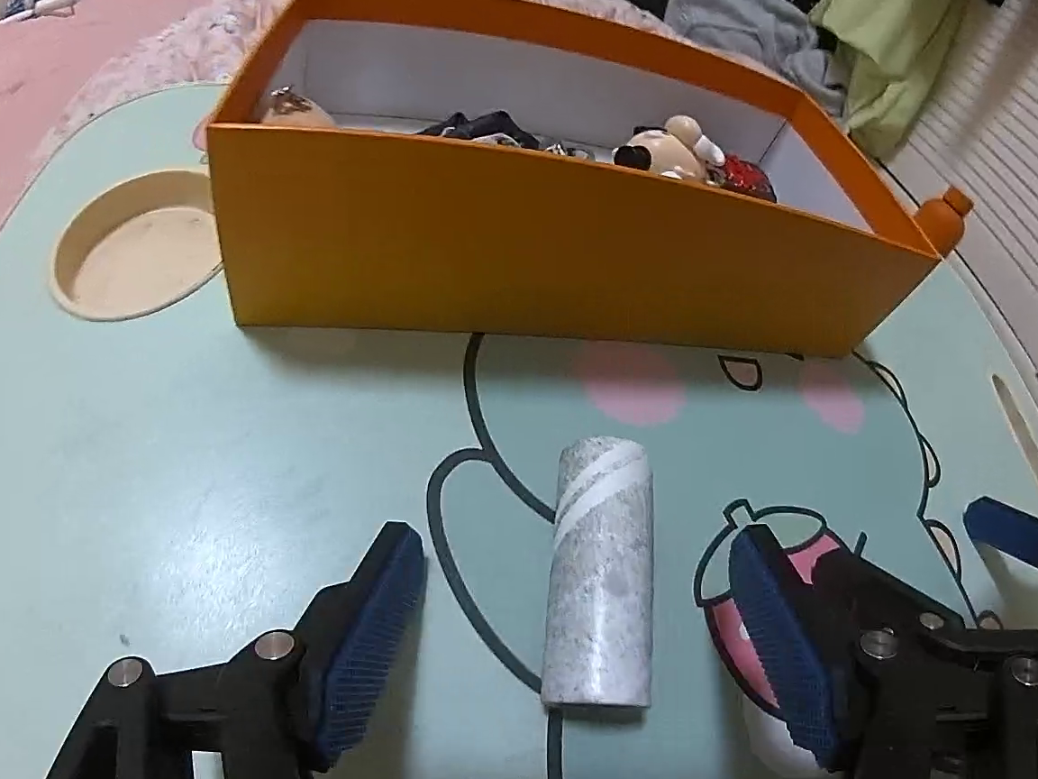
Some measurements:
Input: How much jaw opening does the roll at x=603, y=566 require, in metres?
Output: 0.022 m
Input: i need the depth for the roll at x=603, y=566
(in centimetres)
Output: I'd estimate 11.5 cm.
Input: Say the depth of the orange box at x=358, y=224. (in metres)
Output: The orange box at x=358, y=224 sits about 0.129 m away.
